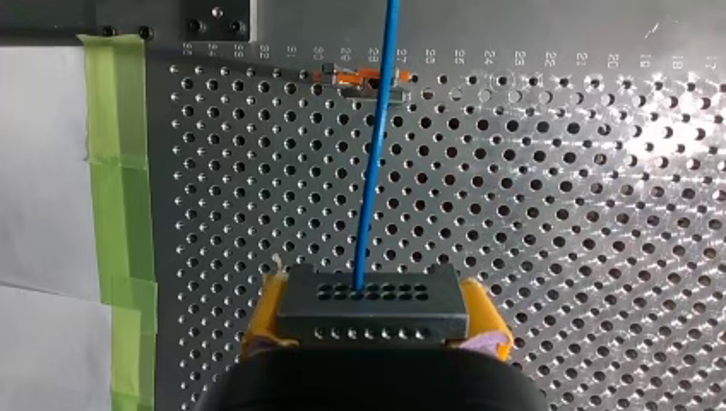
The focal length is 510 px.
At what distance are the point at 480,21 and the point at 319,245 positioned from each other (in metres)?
0.198

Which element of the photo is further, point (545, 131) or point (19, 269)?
point (19, 269)

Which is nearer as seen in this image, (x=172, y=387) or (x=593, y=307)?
(x=593, y=307)

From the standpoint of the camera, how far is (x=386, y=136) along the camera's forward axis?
37.3 centimetres

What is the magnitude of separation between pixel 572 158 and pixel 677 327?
144mm

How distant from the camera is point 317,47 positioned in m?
0.369

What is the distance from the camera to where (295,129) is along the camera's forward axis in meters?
0.384

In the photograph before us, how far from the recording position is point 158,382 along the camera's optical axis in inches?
17.63

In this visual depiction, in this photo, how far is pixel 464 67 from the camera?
0.357m

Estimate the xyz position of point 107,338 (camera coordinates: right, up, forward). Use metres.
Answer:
(-0.223, -0.102, 0.447)

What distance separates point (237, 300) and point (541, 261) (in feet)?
0.786

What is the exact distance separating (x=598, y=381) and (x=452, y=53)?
26.3 cm

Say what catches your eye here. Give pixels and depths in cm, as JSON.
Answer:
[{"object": "dark plate", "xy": [172, 17], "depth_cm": 38.1}, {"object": "perforated table", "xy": [555, 213], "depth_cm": 36.7}]

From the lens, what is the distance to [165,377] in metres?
0.446

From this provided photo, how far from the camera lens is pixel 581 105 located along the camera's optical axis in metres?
0.350

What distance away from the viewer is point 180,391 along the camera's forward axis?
446mm

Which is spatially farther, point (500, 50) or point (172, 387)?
point (172, 387)

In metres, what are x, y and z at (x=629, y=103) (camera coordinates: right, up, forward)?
(0.176, 0.077, 0.345)
